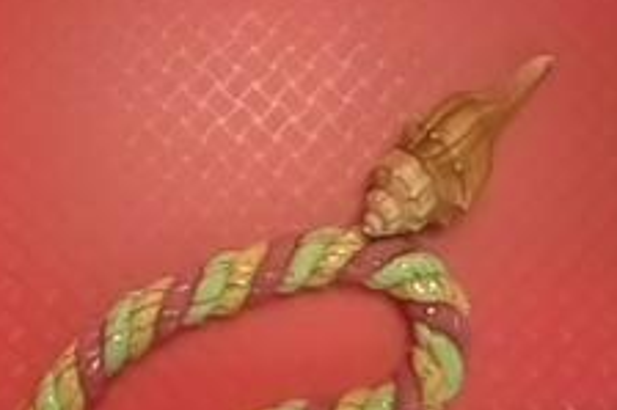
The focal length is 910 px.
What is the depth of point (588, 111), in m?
0.30
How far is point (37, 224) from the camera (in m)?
0.29
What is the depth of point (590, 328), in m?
0.29
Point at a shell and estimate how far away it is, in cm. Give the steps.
Location: (425, 182)
Opposite edges: (380, 235), (526, 63)
Span in the image = √((526 - 380)² + (235 - 63)²) = 226 px
Real span ≈ 7.4 cm
Depth = focal length · real span / span in the image = 910 · 7.4 / 226 = 29.8 cm
